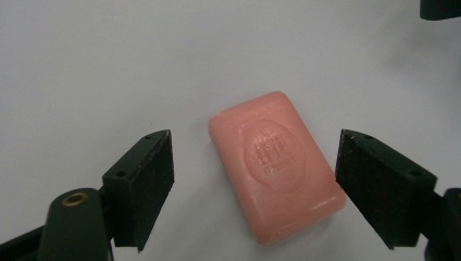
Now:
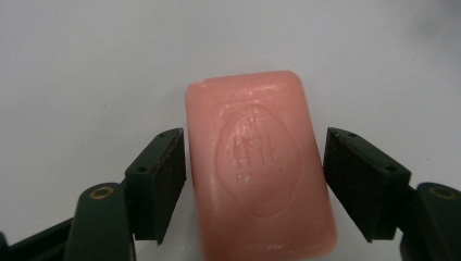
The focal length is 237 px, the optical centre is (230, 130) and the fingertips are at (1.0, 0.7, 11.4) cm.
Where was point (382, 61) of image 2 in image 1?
[362, 85]
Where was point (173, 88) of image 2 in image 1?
[196, 122]
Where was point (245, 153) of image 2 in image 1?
[265, 153]
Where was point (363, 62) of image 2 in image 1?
[346, 86]
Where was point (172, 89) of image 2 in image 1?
[196, 123]
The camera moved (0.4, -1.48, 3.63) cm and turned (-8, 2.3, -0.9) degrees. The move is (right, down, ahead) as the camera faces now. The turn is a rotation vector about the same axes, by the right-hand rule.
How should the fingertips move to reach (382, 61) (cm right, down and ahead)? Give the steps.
Match in image 1: (362, 85)
Lens distortion: small
Corrected for the turn = (362, 85) rotated by (8, -2.3, 0.9) degrees = (355, 53)
Parallax in x = 355 − 382 = -27 px
Pixels from centre = 355 − 230 = 125 px
Depth = (focal length × move right − pixels from centre × move ahead) ÷ parallax = (237 × 0.4 − 125 × 3.63) ÷ (-27) = (94.8 − 453.75) ÷ (-27) = -358.95 ÷ (-27) = 13.3 cm
Right of the camera = (x − centre x) × depth ÷ focal length = (382 − 230) × 13.3 ÷ 237 = 8.5 cm
Down from the camera = (y − centre y) × depth ÷ focal length = (61 − 130) × 13.3 ÷ 237 = -3.9 cm
From the fingertips = (right, down, depth) − fingertips = (8.5, -3.9, 13.3) − (1.0, 0.7, 11.4) = (7.5, -4.6, 1.9) cm
Is that point where the fingertips would close? no
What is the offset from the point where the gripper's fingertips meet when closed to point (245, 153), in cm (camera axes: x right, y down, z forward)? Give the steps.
Match in image 1: (265, 153)
Lens distortion: small
Corrected for the turn = (265, 153) rotated by (8, -2.3, 0.9) degrees = (255, 120)
Parallax in y = 120 − 153 = -33 px
Pixels from centre = 120 − 130 = -10 px
Depth = (focal length × move down − pixels from centre × move ahead) ÷ parallax = (237 × (-1.48) − (-10) × 3.63) ÷ (-33) = (-350.76 − (-36.3)) ÷ (-33) = -314.46 ÷ (-33) = 9.5 cm
Right of the camera = (x − centre x) × depth ÷ focal length = (245 − 230) × 9.5 ÷ 237 = 0.6 cm
Down from the camera = (y − centre y) × depth ÷ focal length = (153 − 130) × 9.5 ÷ 237 = 0.9 cm
From the fingertips = (right, down, depth) − fingertips = (0.6, 0.9, 9.5) − (1.0, 0.7, 11.4) = (-0.4, 0.2, -1.9) cm
Is that point where the fingertips would close? yes
